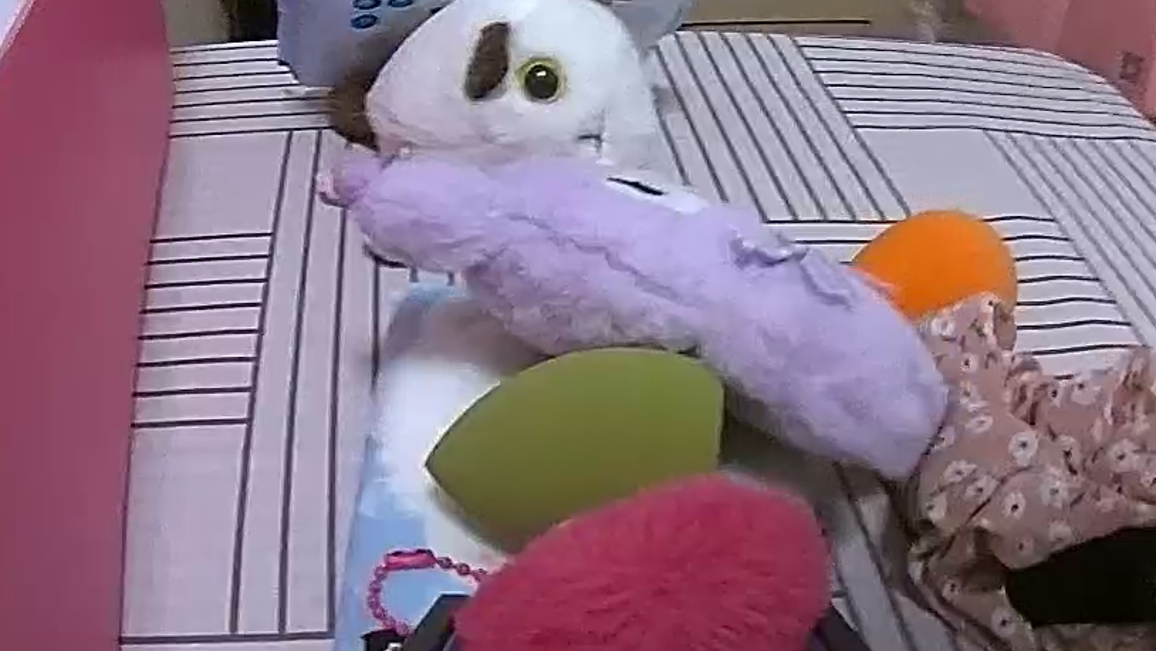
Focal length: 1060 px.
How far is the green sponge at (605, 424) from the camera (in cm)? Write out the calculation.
Physical size ≈ 5.2 cm
Edge pixels: (444, 488), (717, 380)
Apparent size = √((717 − 444)² + (488 − 380)²) = 294 px
Distance = focal length × physical size ÷ apparent size = 1060 × 5.2 ÷ 294 = 18.7 cm
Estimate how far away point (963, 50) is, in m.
0.447
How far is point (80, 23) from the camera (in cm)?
20.0
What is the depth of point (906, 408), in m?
0.191
